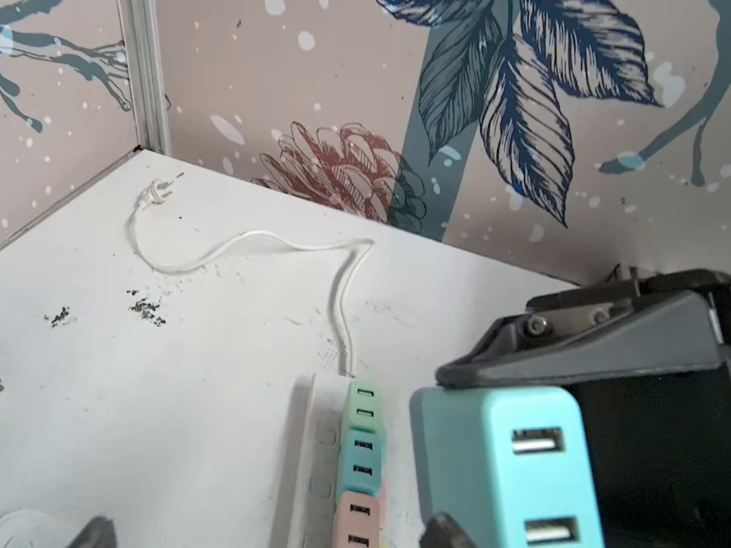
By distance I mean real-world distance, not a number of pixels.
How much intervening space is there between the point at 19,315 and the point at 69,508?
222 mm

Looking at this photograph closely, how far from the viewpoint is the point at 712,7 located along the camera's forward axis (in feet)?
1.659

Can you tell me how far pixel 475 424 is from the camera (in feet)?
0.394

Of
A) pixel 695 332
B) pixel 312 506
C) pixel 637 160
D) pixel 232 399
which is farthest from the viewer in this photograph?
pixel 637 160

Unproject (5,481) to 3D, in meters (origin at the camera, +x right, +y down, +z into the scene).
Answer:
(-0.289, 0.157, 0.325)

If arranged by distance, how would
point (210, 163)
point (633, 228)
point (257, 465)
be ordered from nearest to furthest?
point (257, 465), point (633, 228), point (210, 163)

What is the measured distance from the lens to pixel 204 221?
23.93 inches

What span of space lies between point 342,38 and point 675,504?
559 millimetres

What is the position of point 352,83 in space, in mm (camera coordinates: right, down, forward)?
(-22, -236, 622)

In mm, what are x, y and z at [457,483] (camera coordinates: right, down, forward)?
(22, 50, 127)

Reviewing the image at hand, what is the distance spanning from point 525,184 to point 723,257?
234 millimetres

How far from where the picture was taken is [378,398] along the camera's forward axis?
369 millimetres

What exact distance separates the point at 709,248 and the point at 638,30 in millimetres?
271

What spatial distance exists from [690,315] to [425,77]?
1.642ft

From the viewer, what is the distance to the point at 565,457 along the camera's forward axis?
0.391 feet

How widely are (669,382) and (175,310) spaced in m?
0.438

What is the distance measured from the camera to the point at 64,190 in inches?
24.22

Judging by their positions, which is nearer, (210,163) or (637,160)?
(637,160)

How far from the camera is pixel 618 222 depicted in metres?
0.659

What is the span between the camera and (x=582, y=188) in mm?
641

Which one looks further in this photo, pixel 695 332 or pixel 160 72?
pixel 160 72

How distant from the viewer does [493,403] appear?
118 mm

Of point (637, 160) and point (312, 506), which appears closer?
point (312, 506)
